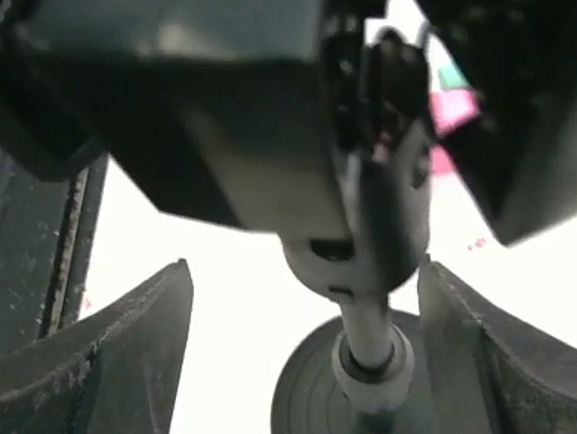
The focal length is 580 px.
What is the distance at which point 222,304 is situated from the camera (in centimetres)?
33.6

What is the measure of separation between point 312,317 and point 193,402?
0.077 m

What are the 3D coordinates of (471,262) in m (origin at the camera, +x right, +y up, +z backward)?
(0.103, -0.026, -0.322)

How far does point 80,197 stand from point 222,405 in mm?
168

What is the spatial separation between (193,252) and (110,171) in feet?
0.287

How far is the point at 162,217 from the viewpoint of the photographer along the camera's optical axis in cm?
36.8

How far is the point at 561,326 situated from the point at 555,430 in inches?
10.35

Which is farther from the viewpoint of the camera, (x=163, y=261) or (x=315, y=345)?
(x=163, y=261)

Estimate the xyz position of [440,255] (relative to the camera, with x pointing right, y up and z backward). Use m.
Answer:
(0.087, -0.022, -0.327)

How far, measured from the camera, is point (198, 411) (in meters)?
0.312

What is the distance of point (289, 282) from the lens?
0.336m

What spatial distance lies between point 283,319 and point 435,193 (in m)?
0.117

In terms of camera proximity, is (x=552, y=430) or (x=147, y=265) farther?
(x=147, y=265)

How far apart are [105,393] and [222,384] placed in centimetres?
22.4

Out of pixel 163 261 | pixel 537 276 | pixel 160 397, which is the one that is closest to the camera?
pixel 160 397

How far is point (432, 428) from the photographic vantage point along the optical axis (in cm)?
28.7

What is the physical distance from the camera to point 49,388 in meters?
0.082

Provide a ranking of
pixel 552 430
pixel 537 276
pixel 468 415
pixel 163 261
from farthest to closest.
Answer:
pixel 163 261 > pixel 537 276 > pixel 468 415 > pixel 552 430

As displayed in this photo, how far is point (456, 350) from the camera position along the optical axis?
0.114m

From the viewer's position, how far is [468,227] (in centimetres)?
33.2

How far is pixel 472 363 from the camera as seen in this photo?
0.101 m

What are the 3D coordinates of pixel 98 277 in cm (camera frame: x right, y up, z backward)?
(-11.3, -3.6, -35.7)
